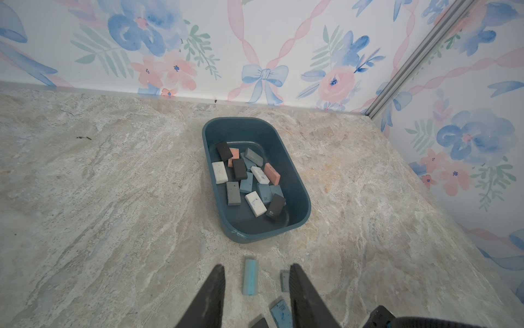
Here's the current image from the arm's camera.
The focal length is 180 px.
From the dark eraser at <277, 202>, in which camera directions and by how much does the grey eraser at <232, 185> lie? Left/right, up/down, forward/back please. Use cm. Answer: left: 8.8 cm / up: 3.1 cm / forward: 0.2 cm
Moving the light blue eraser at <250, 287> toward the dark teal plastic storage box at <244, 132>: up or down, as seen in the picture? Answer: up
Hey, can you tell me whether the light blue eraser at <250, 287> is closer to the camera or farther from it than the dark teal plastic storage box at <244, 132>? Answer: closer
